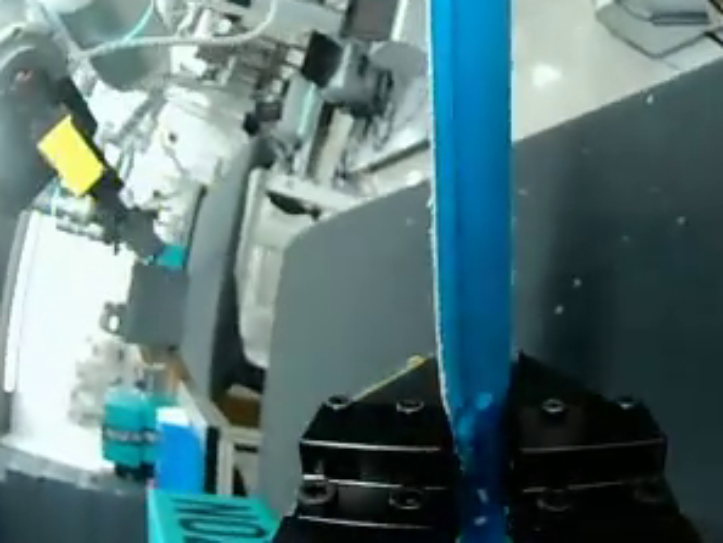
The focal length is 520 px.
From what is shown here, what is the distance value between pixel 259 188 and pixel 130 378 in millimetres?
5864

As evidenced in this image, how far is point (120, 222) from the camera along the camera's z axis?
335mm

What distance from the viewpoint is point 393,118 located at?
7.072 feet

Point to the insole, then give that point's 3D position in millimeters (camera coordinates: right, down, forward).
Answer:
[466, 135], at (15, -19, 70)

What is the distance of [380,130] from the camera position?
2233 mm

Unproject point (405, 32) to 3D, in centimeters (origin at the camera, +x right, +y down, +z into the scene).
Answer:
(14.2, -90.4, 180.9)

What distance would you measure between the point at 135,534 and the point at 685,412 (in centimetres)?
184.6

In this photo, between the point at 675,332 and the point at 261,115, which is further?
the point at 261,115

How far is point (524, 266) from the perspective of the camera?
0.281 metres

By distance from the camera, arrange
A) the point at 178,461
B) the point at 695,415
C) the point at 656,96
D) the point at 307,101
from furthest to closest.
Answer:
the point at 307,101
the point at 178,461
the point at 656,96
the point at 695,415

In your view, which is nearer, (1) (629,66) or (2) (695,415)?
(2) (695,415)

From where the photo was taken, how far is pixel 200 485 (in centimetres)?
132.1

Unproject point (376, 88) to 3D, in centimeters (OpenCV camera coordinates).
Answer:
(5.2, -86.3, 234.5)

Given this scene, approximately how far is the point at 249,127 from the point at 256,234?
110.55 inches

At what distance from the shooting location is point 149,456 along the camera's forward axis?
179.1cm

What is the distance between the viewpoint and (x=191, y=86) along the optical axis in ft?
13.238

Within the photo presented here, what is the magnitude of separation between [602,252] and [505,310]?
0.572 ft

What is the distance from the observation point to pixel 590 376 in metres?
0.224
